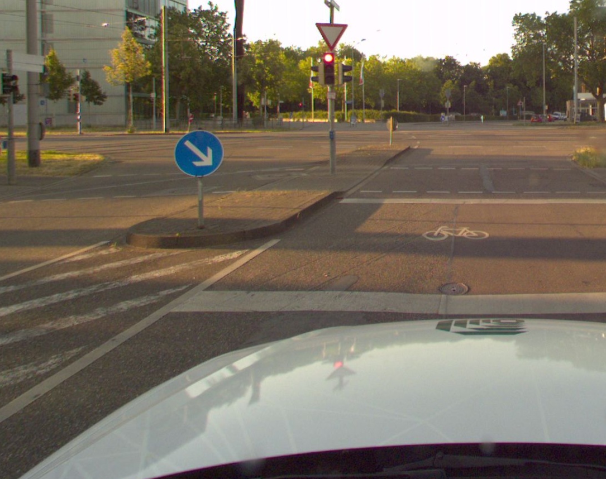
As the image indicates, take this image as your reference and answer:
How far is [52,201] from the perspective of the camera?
1348cm

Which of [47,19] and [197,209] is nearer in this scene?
[197,209]

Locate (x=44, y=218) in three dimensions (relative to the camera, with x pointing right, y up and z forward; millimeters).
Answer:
(-4014, 487, 10847)

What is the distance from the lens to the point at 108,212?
1088 centimetres

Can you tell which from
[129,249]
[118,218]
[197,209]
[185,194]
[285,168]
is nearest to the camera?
[129,249]

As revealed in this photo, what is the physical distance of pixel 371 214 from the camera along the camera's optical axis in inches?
351

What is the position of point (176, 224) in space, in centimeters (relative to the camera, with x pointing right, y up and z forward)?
(-155, 25, 822)

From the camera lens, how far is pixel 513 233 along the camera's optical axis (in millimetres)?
6967

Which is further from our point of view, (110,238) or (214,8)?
(214,8)

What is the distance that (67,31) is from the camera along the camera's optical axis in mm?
77101

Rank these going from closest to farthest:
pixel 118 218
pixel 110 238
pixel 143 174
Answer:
pixel 110 238 < pixel 118 218 < pixel 143 174

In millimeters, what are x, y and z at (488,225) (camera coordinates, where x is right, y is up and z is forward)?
(2617, 112, 7565)

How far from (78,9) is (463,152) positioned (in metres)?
69.9

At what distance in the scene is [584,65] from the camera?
174 feet

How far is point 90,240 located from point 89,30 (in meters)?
76.5

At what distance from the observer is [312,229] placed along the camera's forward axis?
7908 mm

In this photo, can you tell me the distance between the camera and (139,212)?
10.6 metres

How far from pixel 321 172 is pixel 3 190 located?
7.53 metres

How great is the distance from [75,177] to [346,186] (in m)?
9.60

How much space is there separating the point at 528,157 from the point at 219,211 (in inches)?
532

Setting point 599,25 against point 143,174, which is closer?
point 143,174

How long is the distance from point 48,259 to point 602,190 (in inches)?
371

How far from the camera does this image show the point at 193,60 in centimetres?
6794
